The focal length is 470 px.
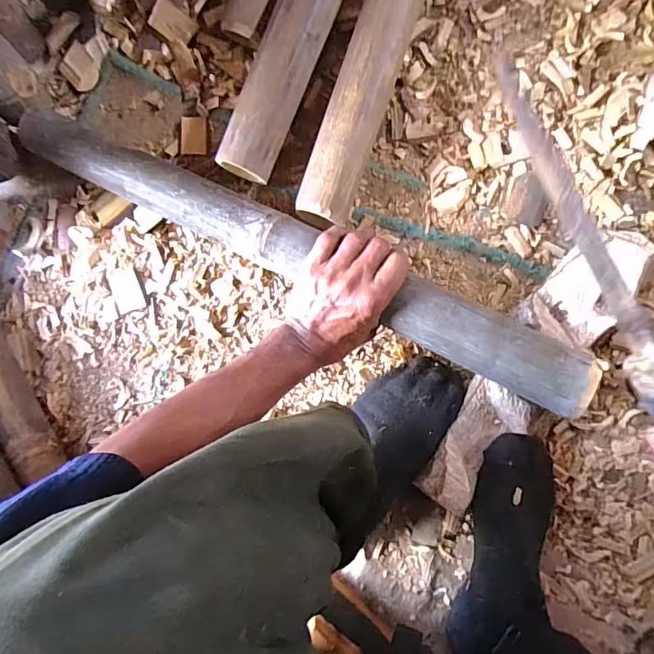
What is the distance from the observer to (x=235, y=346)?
0.553 metres

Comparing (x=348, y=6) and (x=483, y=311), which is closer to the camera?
(x=483, y=311)

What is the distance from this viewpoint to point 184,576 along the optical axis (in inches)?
5.68

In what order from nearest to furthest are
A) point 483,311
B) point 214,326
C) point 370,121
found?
point 483,311 < point 370,121 < point 214,326

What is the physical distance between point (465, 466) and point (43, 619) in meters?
0.424

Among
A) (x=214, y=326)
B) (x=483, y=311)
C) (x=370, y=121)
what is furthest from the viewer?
(x=214, y=326)

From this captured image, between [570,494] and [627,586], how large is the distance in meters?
0.109

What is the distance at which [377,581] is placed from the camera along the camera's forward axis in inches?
20.91

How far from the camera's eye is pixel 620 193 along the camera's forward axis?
493mm

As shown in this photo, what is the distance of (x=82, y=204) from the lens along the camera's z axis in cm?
57.6

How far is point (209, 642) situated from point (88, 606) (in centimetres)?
3.9

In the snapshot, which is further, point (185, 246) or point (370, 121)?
point (185, 246)

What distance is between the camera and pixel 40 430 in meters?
0.550

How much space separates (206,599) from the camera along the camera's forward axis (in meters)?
0.146

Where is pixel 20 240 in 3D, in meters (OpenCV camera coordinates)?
(-0.388, -0.109, 0.590)

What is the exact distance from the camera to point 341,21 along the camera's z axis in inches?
20.71

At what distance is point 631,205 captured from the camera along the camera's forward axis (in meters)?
0.492

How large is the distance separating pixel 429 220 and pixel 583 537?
0.385 m

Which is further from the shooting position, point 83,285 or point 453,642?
point 83,285

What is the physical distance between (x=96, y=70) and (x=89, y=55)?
0.019 metres

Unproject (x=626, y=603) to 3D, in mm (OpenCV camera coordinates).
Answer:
(317, 292, 492)

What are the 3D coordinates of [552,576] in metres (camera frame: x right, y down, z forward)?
(0.244, 0.270, 0.503)

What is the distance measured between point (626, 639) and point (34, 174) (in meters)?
0.853
